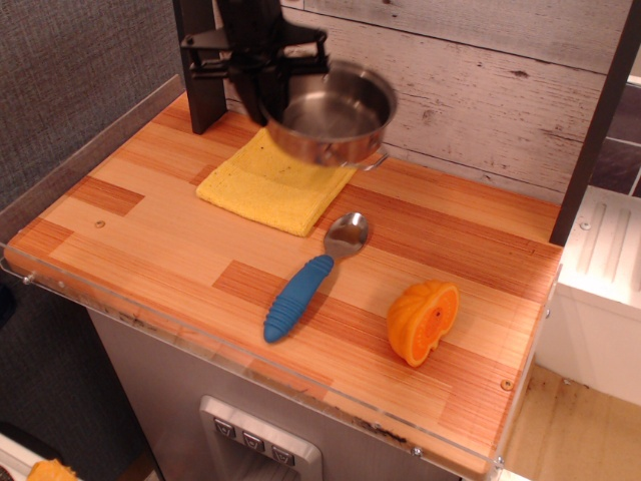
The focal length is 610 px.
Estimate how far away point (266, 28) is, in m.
0.404
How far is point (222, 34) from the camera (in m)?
0.428
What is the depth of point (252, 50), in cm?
40.9
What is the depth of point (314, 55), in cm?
42.3
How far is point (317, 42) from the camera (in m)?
0.409
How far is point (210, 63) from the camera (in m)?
0.439
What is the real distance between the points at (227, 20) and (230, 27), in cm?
0.5
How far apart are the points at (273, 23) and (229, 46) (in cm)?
3.5
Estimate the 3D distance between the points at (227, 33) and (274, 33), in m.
0.033
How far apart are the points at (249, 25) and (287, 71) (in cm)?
4.3
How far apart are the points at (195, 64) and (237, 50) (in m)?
0.043
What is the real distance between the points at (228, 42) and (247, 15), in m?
0.026
